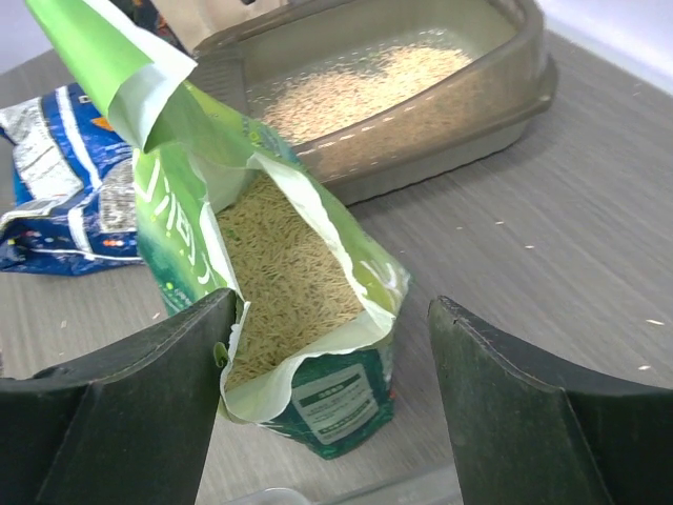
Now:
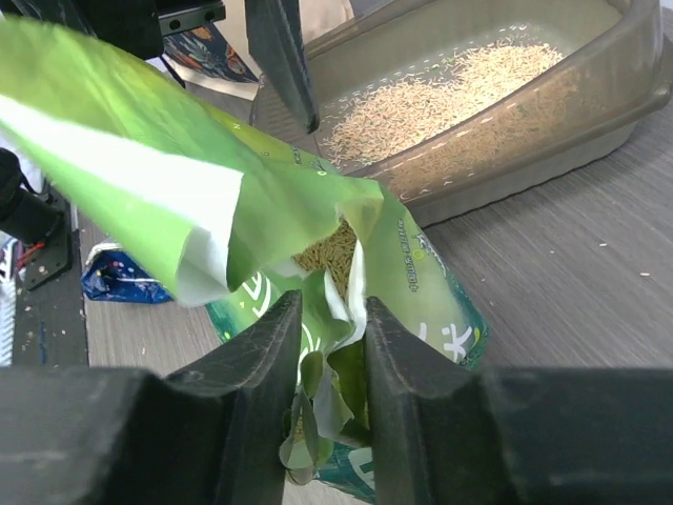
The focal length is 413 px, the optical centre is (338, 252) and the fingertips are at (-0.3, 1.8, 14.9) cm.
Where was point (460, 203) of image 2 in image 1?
[383, 183]
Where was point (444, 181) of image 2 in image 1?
[370, 161]
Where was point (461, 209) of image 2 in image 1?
[384, 189]
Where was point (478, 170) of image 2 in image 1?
[400, 154]
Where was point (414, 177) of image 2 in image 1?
[343, 158]
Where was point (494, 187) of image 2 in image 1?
[413, 170]
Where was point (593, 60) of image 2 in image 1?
[495, 66]
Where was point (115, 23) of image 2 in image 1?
out of view
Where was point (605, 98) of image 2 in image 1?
[503, 99]
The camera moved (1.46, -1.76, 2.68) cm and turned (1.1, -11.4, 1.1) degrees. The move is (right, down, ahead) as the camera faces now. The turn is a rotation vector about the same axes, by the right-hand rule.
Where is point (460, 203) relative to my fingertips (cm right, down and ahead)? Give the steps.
In image 1: (383, 183)
Lens distortion: small
Without the rotation = (383, 183) rotated by (-1.1, 11.4, -1.1) degrees = (468, 187)
Disparity in y = 187 − 203 = -16 px
Pixels from centre = 187 − 252 = -65 px
Depth = (focal length × move down − pixels from centre × move ahead) ÷ disparity = (413 × (-1.76) − (-65) × 2.68) ÷ (-16) = (-726.88 − (-174.2)) ÷ (-16) = -552.68 ÷ (-16) = 34.5 cm
Right of the camera = (x − centre x) × depth ÷ focal length = (460 − 338) × 34.5 ÷ 413 = 10.2 cm
Down from the camera = (y − centre y) × depth ÷ focal length = (203 − 252) × 34.5 ÷ 413 = -4.1 cm
From the fingertips = (right, down, depth) − fingertips = (10.2, -4.1, 34.5) − (-0.3, 1.8, 14.9) = (10.5, -5.9, 19.6) cm
Between the fingers? no
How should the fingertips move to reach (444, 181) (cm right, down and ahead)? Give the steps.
In image 1: (370, 161)
Lens distortion: small
Without the rotation = (370, 161) rotated by (-1.1, 11.4, -1.1) degrees = (453, 165)
Disparity in y = 165 − 181 = -16 px
Pixels from centre = 165 − 252 = -87 px
Depth = (focal length × move down − pixels from centre × move ahead) ÷ disparity = (413 × (-1.76) − (-87) × 2.68) ÷ (-16) = (-726.88 − (-233.16)) ÷ (-16) = -493.72 ÷ (-16) = 30.9 cm
Right of the camera = (x − centre x) × depth ÷ focal length = (444 − 338) × 30.9 ÷ 413 = 7.9 cm
Down from the camera = (y − centre y) × depth ÷ focal length = (181 − 252) × 30.9 ÷ 413 = -5.3 cm
From the fingertips = (right, down, depth) − fingertips = (7.9, -5.3, 30.9) − (-0.3, 1.8, 14.9) = (8.2, -7.1, 16.0) cm
Between the fingers? no
